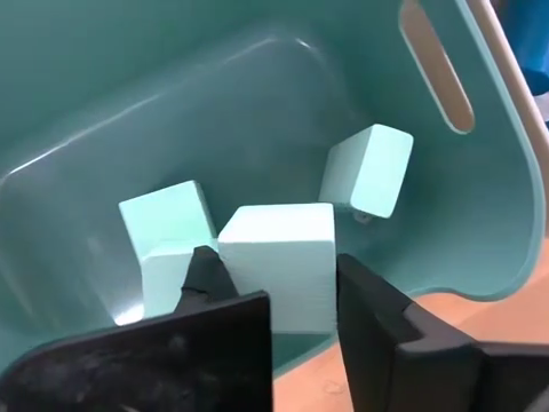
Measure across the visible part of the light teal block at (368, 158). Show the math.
Real span ~ 2.8 cm
Edge pixels: (355, 209), (377, 125)
Span in pixels = sqrt((377 - 355)**2 + (209 - 125)**2) = 87 px
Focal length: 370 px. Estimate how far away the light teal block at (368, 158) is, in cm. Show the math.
Distance = focal length * real span / span in pixels = 370 * 2.8 / 87 = 11.9 cm
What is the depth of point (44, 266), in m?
0.17
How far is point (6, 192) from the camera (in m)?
0.16
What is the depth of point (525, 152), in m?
0.11
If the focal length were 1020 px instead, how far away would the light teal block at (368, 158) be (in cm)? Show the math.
Distance = focal length * real span / span in pixels = 1020 * 2.8 / 87 = 32.8 cm
